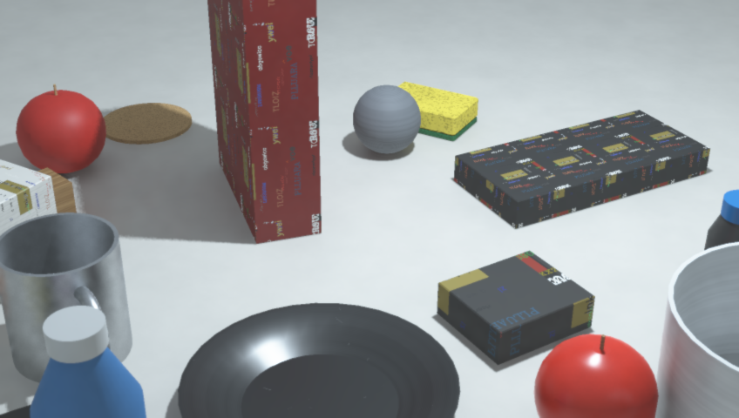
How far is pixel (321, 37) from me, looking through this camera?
1.334 metres
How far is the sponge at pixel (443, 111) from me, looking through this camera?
1.073 metres
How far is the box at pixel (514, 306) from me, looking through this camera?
0.772 metres
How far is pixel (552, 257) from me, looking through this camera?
0.885 metres
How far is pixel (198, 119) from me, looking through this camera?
1.119 metres
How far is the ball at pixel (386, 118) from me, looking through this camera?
1.008 metres
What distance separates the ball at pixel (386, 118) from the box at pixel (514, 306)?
0.296 metres
